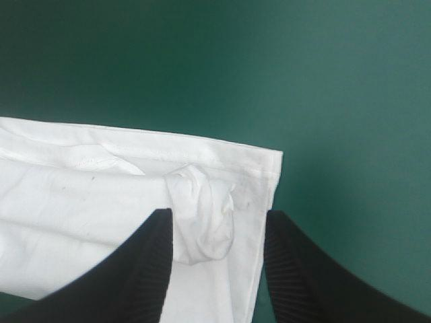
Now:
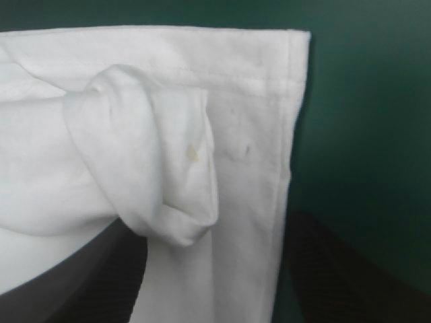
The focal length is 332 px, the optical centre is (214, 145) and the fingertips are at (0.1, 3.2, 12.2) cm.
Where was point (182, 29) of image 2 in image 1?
[219, 141]
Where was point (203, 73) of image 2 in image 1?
[227, 163]
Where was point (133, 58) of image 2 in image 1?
[187, 151]
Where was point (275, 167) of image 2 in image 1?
[263, 213]
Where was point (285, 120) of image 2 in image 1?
[270, 190]
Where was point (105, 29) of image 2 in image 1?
[172, 135]
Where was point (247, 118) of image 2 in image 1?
[249, 188]
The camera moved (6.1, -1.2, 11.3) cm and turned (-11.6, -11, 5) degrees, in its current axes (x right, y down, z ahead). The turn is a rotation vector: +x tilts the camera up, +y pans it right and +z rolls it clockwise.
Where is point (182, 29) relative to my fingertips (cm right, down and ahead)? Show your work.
Match in image 1: (219, 141)
Lens distortion: small
With the camera's turn undone = (219, 141) rotated by (11.6, 11, -5) degrees = (281, 68)
Parallax in x = 281 − 182 = 99 px
Pixels from centre = 281 − 214 = 67 px
Depth = (focal length × move right − pixels from centre × move ahead) / parallax = (332 × 6.1 − 67 × 11.3) / 99 = (2025.2 − 757.1) / 99 = 1268.1 / 99 = 12.8 cm
Right of the camera = (x − centre x) × depth / focal length = (182 − 214) × 12.8 / 332 = -1.2 cm
Down from the camera = (y − centre y) × depth / focal length = (29 − 145) × 12.8 / 332 = -4.5 cm
From the fingertips = (right, down, depth) − fingertips = (-1.2, -4.5, 12.8) − (0.1, 3.2, 12.2) = (-1.3, -7.7, 0.6) cm
Is that point where the fingertips would close? no
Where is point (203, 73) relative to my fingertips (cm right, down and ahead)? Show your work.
Match in image 1: (227, 163)
Lens distortion: small
With the camera's turn undone = (227, 163) rotated by (11.6, 11, -5) degrees = (291, 91)
Parallax in x = 291 − 203 = 88 px
Pixels from centre = 291 − 214 = 77 px
Depth = (focal length × move right − pixels from centre × move ahead) / parallax = (332 × 6.1 − 77 × 11.3) / 88 = (2025.2 − 870.1) / 88 = 1155.1 / 88 = 13.1 cm
Right of the camera = (x − centre x) × depth / focal length = (203 − 214) × 13.1 / 332 = -0.4 cm
Down from the camera = (y − centre y) × depth / focal length = (73 − 145) × 13.1 / 332 = -2.8 cm
From the fingertips = (right, down, depth) − fingertips = (-0.4, -2.8, 13.1) − (0.1, 3.2, 12.2) = (-0.5, -6.0, 0.9) cm
Is that point where the fingertips would close? no
